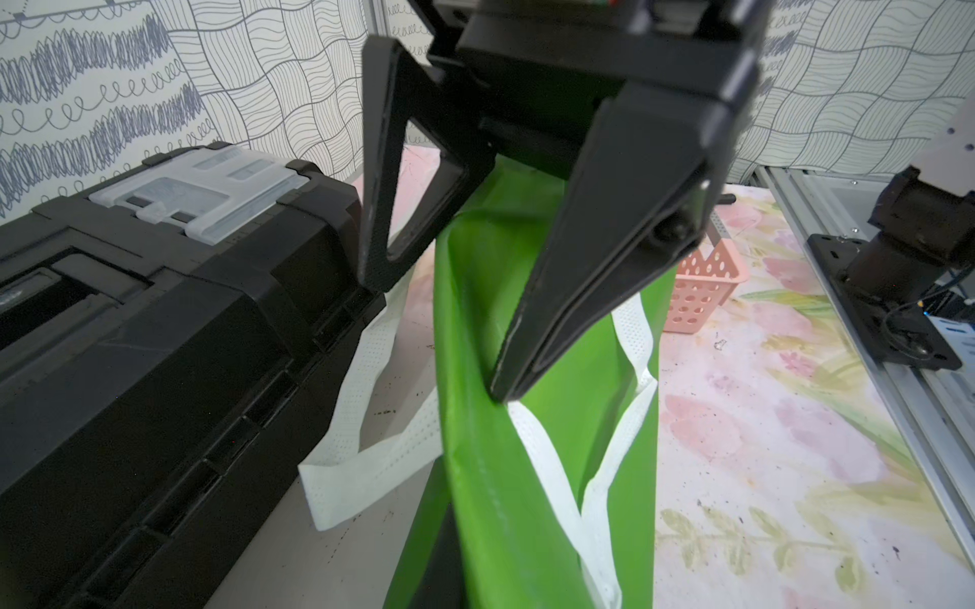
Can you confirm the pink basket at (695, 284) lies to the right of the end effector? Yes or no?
Yes
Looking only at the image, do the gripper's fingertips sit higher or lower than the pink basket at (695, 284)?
The gripper's fingertips are lower in the image.
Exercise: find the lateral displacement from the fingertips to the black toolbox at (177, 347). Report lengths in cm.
To line the gripper up with the black toolbox at (177, 347), it needs to move 15.0 centimetres to the left.
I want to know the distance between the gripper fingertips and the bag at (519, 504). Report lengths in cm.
The Euclidean distance from the gripper fingertips to the bag at (519, 504) is 2.6 centimetres.
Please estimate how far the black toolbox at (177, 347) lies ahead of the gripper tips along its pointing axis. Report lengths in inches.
The axial distance from the jaws to the black toolbox at (177, 347) is 3.1 inches.
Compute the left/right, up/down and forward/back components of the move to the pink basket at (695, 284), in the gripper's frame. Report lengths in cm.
The TCP reaches the pink basket at (695, 284) after a tool-frame translation of 20.5 centimetres to the right, 4.9 centimetres down and 23.3 centimetres forward.
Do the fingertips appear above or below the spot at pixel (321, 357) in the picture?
In the picture, the fingertips are below the spot at pixel (321, 357).
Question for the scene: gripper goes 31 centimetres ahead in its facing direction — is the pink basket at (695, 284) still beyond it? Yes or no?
No
